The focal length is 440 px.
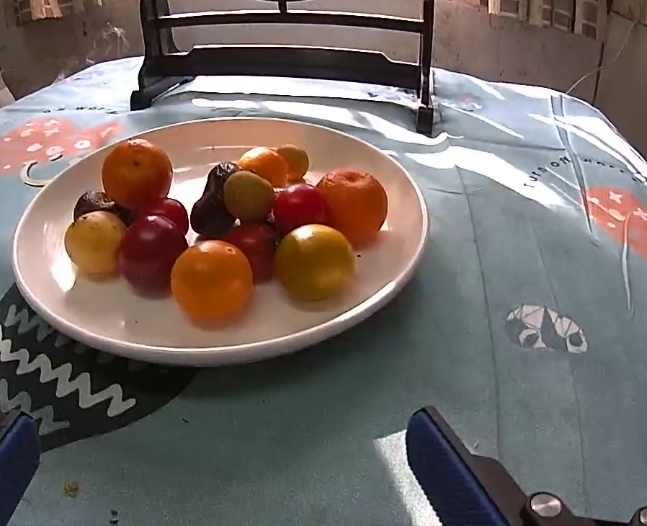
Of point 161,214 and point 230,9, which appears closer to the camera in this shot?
point 161,214

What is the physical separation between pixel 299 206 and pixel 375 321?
0.236 feet

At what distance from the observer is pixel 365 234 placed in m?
0.258

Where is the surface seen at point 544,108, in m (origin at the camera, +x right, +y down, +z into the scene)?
(0.318, -0.213, 0.540)

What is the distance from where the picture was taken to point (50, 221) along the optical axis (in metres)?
0.253

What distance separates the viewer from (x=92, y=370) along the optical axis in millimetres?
191

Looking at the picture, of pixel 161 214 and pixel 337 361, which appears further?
pixel 161 214

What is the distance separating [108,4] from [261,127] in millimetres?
1097

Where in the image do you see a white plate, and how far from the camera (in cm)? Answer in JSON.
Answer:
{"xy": [86, 313], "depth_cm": 21.0}

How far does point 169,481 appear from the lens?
15.3 centimetres

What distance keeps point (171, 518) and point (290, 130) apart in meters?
0.300

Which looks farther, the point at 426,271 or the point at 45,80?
the point at 45,80

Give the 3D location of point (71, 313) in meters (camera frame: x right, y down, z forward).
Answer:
(-0.130, 0.026, 0.204)

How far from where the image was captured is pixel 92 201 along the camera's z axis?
25.6 centimetres

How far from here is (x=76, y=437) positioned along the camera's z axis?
0.532ft

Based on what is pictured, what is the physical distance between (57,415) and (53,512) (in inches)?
2.01

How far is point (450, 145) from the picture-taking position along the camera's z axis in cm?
41.4

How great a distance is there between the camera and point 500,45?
0.968 m
